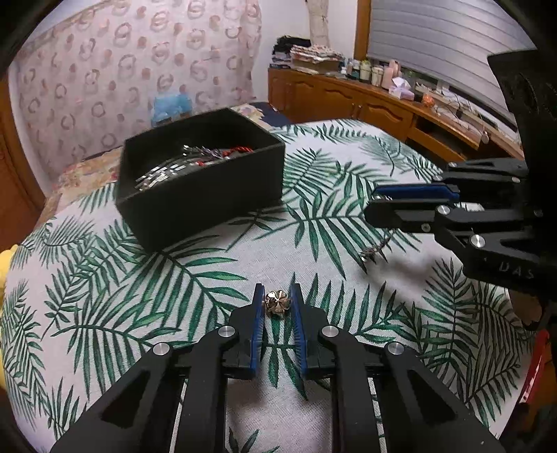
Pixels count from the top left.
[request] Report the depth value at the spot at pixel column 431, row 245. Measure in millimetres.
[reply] 166 millimetres.
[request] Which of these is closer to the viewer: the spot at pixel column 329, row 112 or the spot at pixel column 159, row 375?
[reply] The spot at pixel column 159, row 375.
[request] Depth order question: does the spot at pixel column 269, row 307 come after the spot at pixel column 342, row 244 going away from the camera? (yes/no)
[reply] No.
